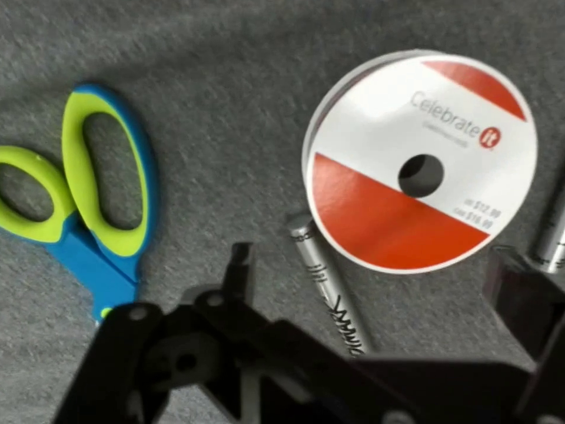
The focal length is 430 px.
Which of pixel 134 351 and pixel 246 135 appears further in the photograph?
pixel 246 135

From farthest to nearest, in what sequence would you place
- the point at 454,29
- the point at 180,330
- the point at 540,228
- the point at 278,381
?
1. the point at 540,228
2. the point at 454,29
3. the point at 180,330
4. the point at 278,381

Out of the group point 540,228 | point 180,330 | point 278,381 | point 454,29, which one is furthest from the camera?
point 540,228

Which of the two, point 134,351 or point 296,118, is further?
point 296,118

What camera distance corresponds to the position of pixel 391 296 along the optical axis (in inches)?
9.94

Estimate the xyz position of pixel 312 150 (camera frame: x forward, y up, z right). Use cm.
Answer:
(18.3, 2.6, 1.3)

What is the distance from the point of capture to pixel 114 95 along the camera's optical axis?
0.631 feet

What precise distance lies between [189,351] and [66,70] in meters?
0.143

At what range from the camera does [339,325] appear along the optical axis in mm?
251

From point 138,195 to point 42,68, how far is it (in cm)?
6.8

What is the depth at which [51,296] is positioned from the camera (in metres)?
0.242

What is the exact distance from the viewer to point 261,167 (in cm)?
21.3

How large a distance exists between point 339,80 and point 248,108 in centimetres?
4.4

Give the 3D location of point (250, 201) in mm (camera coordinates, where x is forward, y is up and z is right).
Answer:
(221, 5, -16)

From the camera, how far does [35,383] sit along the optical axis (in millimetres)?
270

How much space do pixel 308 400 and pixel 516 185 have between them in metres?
0.160

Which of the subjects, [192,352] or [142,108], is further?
[142,108]

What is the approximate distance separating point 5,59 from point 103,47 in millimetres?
42

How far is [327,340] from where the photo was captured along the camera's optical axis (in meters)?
0.263

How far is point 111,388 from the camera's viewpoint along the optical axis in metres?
0.084

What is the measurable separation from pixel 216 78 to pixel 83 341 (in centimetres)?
17.3

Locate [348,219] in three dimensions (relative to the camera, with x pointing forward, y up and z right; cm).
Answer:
(19.9, -0.4, 3.0)

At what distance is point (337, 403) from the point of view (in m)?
0.072
